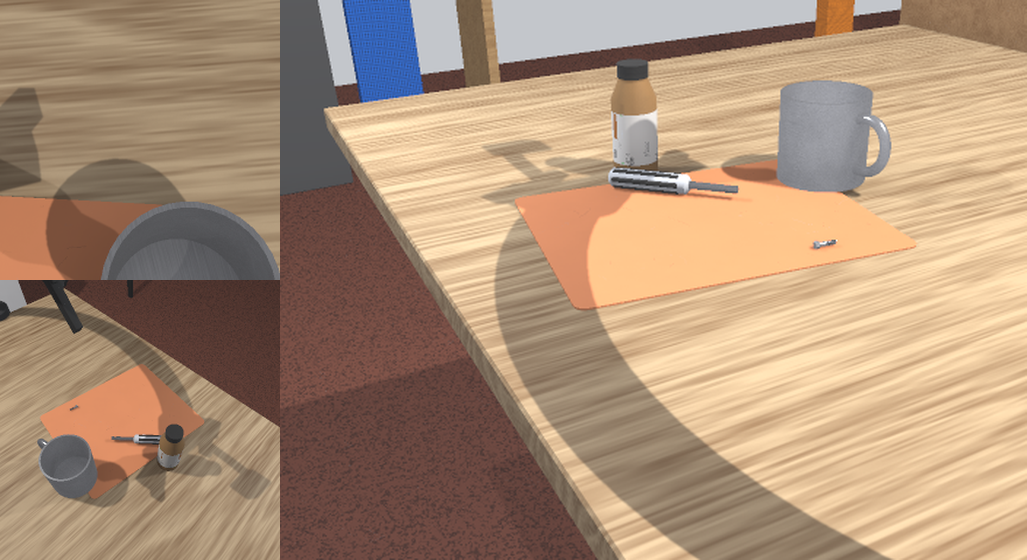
Q1. Give the 3D distance separating the point at (151, 18) and the point at (65, 113). A rough figure will do.
A1. 9 cm.

Q2. From the point at (249, 192), how far is the point at (209, 127)? A rough figure will do.
A2. 5 cm.

Q3. What's the camera depth reading for the point at (209, 127)? A rough figure will do.
A3. 41 cm.

Q4. What is the distance between the camera and the point at (151, 18)? A rough figure will do.
A4. 44 cm.

Q5. Tell me the distance between the camera and the point at (65, 127). A rough figure will do.
A5. 41 cm.

